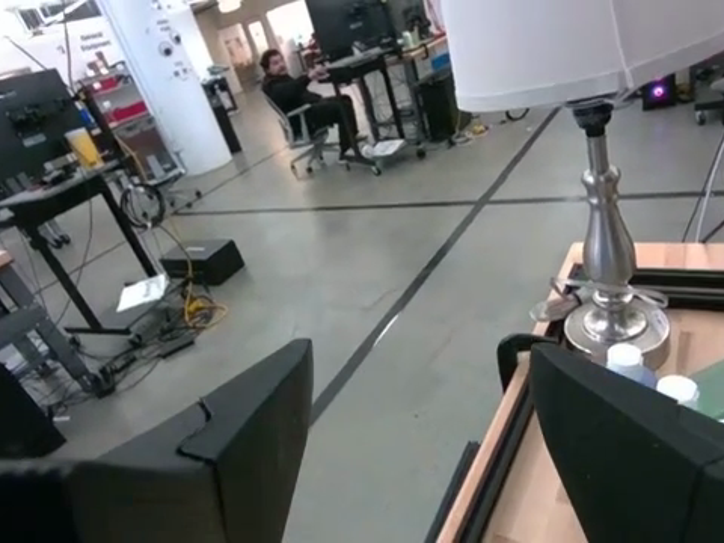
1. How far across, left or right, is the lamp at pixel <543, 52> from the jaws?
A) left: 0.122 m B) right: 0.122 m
B)
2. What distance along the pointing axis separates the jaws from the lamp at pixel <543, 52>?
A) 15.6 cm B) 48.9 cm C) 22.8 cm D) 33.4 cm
D)
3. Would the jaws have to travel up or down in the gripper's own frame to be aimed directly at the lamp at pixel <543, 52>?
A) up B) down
A)
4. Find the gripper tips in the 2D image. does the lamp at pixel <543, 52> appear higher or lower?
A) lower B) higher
B)
